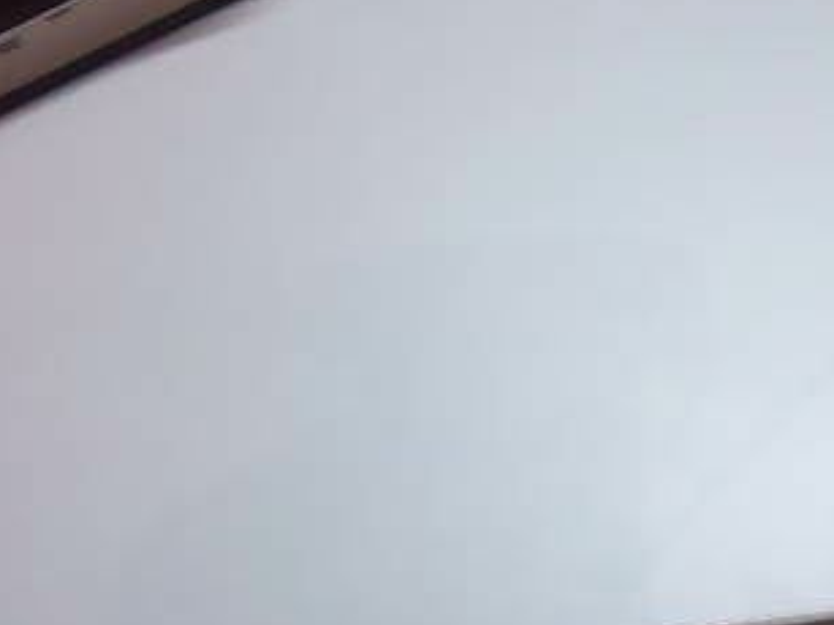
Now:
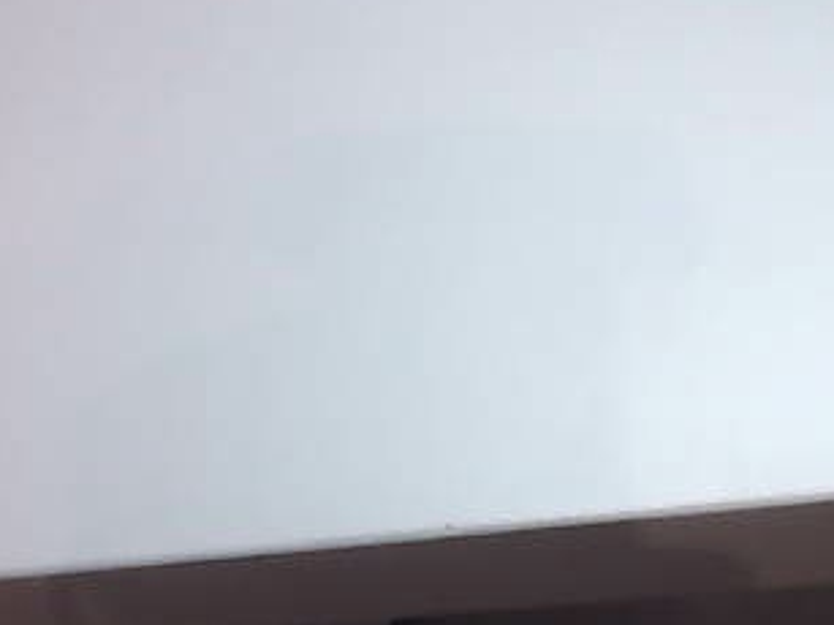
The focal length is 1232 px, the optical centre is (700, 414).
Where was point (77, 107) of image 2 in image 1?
[122, 269]
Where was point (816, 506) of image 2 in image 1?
[826, 624]
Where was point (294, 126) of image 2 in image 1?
[325, 278]
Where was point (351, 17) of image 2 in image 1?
[375, 173]
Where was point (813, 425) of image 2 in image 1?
[820, 545]
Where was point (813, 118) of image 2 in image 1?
[809, 250]
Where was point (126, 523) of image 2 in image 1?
out of view
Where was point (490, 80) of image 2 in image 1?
[506, 227]
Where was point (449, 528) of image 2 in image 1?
out of view
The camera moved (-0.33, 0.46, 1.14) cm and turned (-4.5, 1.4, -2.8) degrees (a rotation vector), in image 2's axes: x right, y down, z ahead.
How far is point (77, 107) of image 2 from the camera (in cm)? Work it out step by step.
Same point in image 1: (122, 269)
Lens distortion: small
With the camera's turn undone = (122, 269) rotated by (4.5, -1.4, 2.8) degrees = (87, 138)
Shift in y = 138 - 107 = 31 px
Pixels from centre = 138 - 414 = -276 px
Depth = (focal length * move down - pixels from centre * move ahead) / shift = (1232 * 0.46 - (-276) * 1.14) / 31 = (566.72 - (-314.64)) / 31 = 881.36 / 31 = 28.4 cm
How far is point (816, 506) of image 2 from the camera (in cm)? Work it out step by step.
Same point in image 1: (826, 624)
Lens distortion: small
With the camera's turn undone = (826, 624) rotated by (4.5, -1.4, 2.8) degrees = (787, 530)
Shift in x = 787 - 816 = -29 px
Pixels from centre = 787 - 700 = 87 px
Depth = (focal length * move right - pixels from centre * move ahead) / shift = (1232 * (-0.33) - 87 * 1.14) / (-29) = (-406.56 - 99.18) / (-29) = -505.74 / (-29) = 17.4 cm
